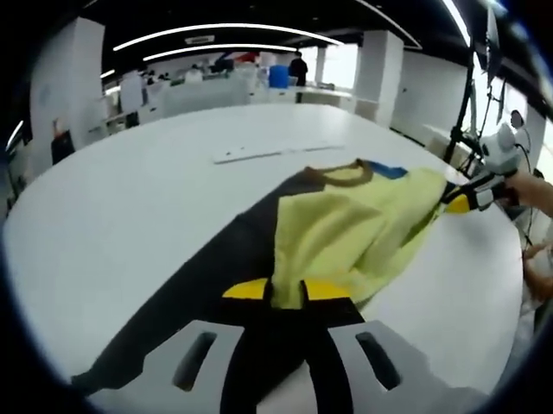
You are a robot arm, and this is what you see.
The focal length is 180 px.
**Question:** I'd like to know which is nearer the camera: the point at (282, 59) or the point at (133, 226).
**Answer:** The point at (133, 226)

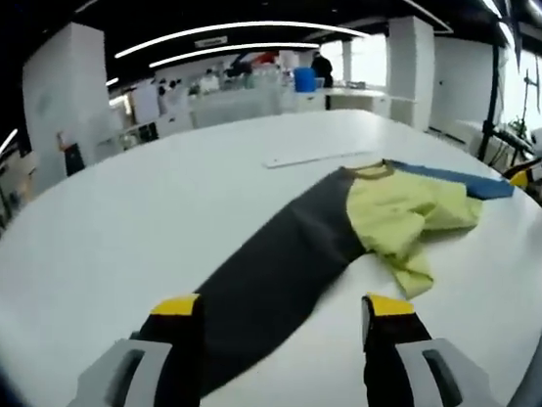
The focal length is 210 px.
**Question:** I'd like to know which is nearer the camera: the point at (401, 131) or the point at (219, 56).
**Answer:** The point at (401, 131)

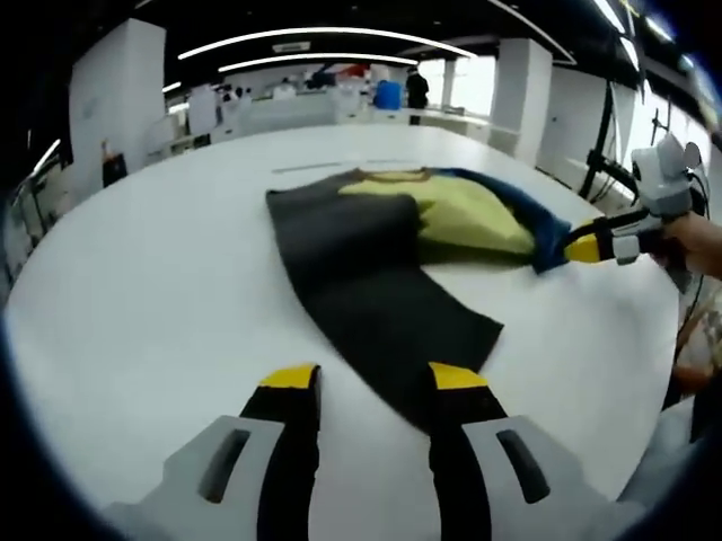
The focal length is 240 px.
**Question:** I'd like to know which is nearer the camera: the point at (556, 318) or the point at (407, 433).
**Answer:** The point at (407, 433)

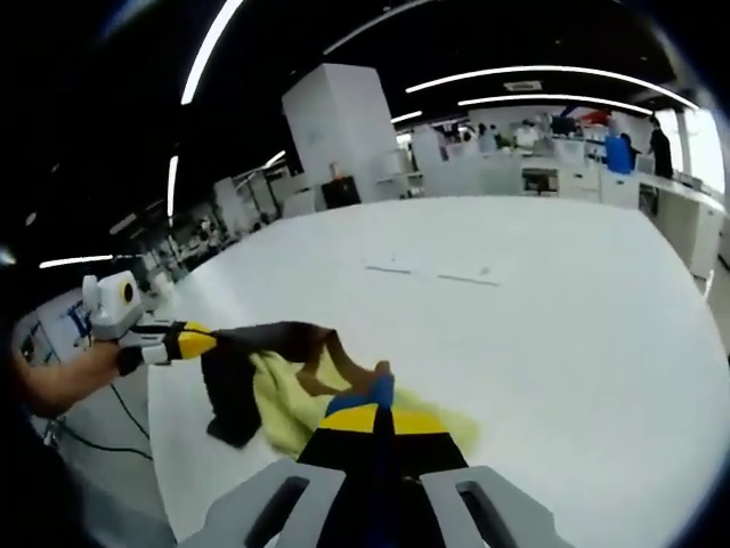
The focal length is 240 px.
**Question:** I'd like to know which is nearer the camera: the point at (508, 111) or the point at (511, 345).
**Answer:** The point at (511, 345)

